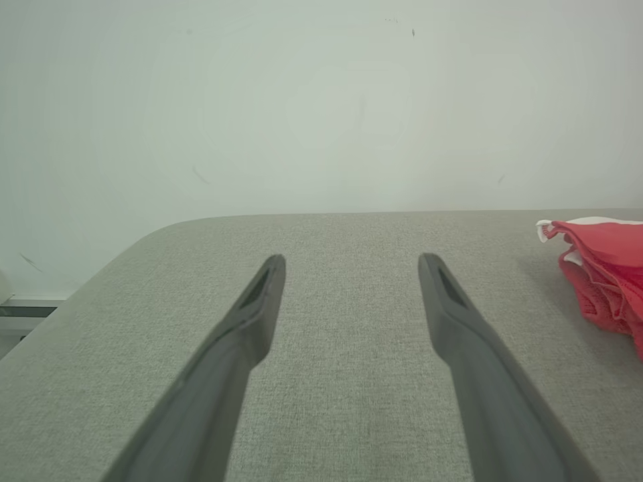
What's the distance from my viewpoint to the surface at 621,375 (millimetres)?
202
Quick one: the surface at 100,412 nearer the lens than the surface at 203,323? Reply YES or NO.
YES
What depth would a depth sensor at the camera report for the surface at 465,40 (millimetres)?
527
Estimate how far from the lens the surface at 634,35 is. Use millimetres.
490
What depth would a depth sensor at the camera report for the surface at 282,239 (millimetres)?
421
I'm wondering how far the surface at 282,239 is from the surface at 203,323. Use millimetres.
159
